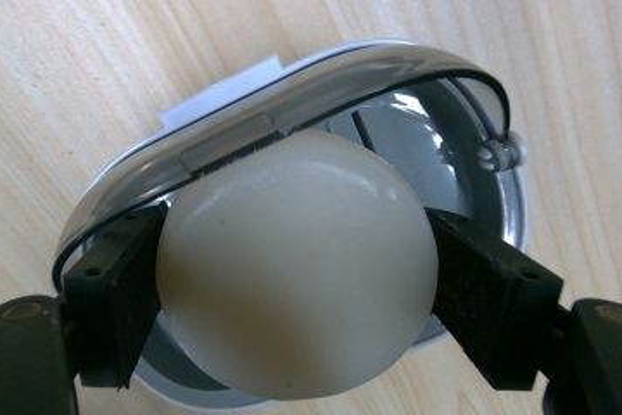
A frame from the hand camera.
For a 1 inch opening, is the smooth cream egg-shaped ball narrow enough? Answer yes or no. -> No
